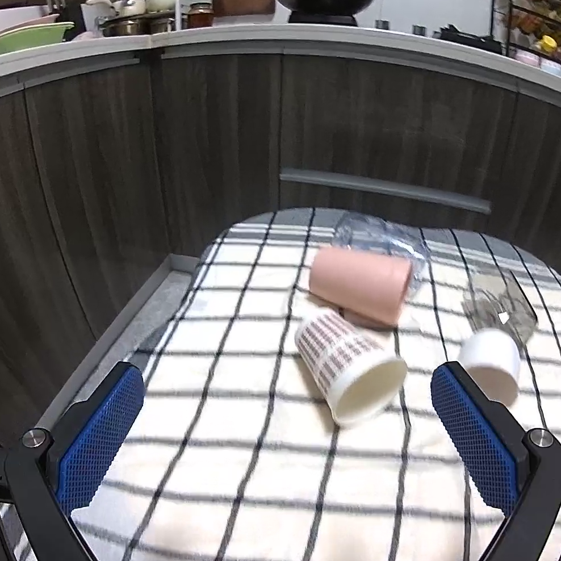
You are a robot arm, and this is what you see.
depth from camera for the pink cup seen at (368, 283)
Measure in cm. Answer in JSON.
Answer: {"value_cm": 36.8}
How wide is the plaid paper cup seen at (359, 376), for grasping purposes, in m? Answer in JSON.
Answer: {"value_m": 0.061}
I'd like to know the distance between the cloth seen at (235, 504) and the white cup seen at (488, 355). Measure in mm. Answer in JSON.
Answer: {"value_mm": 239}
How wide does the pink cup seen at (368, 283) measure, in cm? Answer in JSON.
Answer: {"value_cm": 6.7}
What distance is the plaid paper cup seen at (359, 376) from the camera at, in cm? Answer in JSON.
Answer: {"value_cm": 24.7}
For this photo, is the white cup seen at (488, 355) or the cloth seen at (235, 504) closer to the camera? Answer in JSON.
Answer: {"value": "cloth"}
